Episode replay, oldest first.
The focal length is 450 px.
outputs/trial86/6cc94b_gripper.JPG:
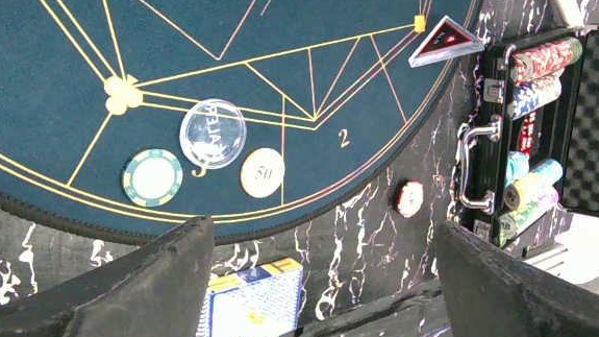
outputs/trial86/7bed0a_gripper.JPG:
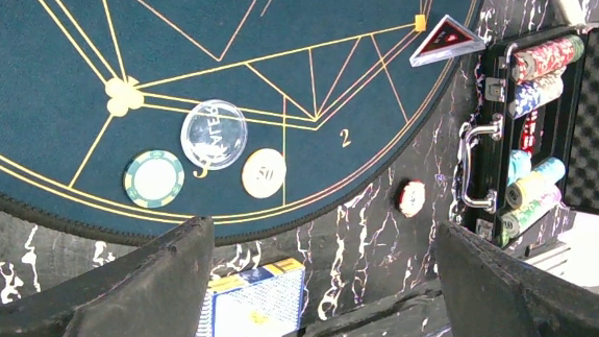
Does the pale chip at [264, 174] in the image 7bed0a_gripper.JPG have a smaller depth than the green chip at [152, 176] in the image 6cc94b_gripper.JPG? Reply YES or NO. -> NO
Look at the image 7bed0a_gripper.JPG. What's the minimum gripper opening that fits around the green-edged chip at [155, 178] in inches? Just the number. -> 1.6
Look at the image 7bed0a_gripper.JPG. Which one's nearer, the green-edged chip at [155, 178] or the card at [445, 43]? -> green-edged chip
